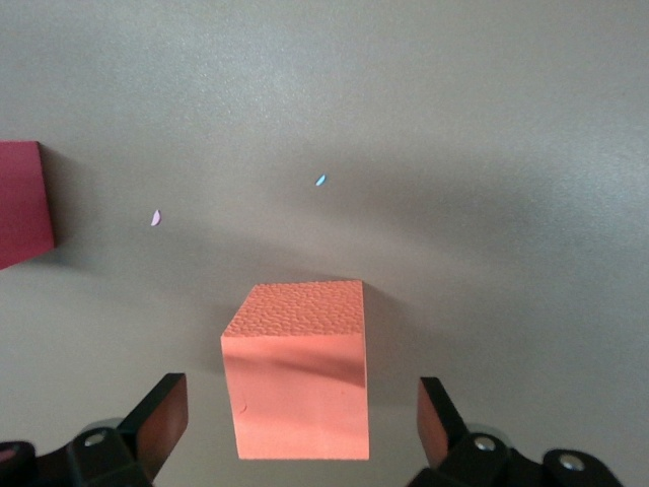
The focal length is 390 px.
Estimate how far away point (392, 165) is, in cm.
19.4
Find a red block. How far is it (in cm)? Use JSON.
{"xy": [22, 204], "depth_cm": 19.5}
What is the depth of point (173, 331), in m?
0.23
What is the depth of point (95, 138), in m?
0.20
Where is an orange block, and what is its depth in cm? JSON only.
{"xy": [295, 380], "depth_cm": 16.4}
